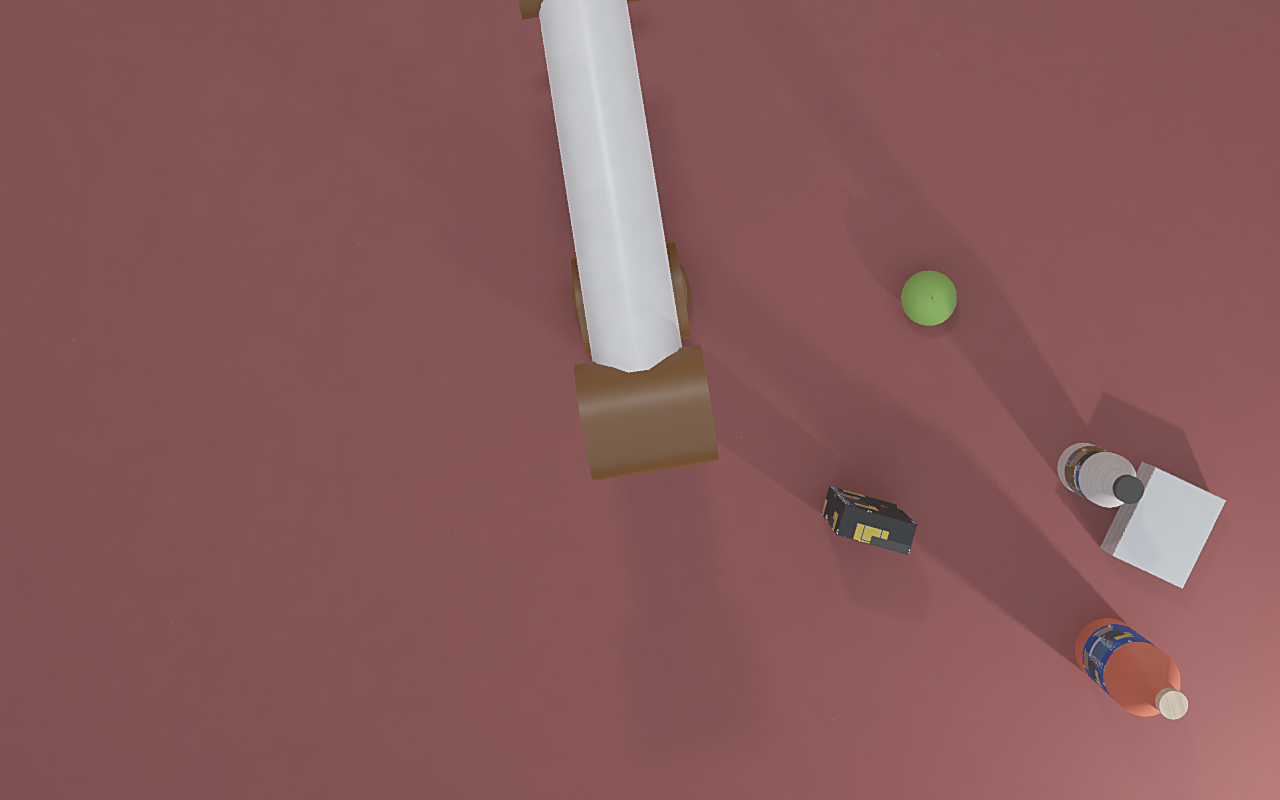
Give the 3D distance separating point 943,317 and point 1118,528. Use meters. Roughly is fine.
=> 0.3
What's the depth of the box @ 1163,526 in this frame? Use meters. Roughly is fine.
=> 2.3
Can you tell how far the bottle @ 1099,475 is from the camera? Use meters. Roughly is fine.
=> 2.2
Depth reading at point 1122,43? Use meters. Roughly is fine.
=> 2.4
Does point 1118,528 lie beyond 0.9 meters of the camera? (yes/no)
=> yes
